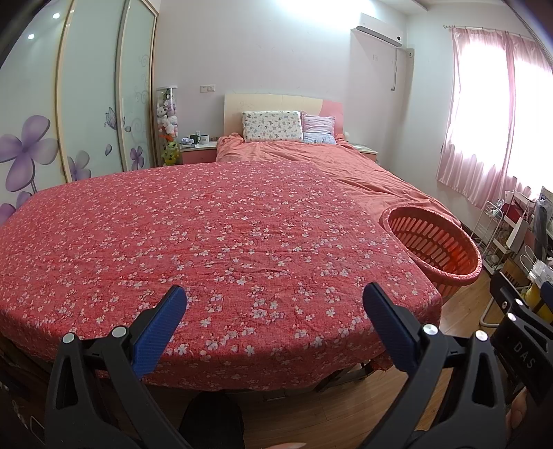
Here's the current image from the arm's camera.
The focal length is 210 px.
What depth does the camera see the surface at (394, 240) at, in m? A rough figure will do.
Depth: 0.34 m.
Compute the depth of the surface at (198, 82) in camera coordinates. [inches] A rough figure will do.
Approximately 77 in.
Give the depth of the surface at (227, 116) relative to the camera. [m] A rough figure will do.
I'd say 2.19 m.
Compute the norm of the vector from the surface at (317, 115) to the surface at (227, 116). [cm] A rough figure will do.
Roughly 110 cm.
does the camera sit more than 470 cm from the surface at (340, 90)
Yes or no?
no
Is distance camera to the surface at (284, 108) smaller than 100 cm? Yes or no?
no
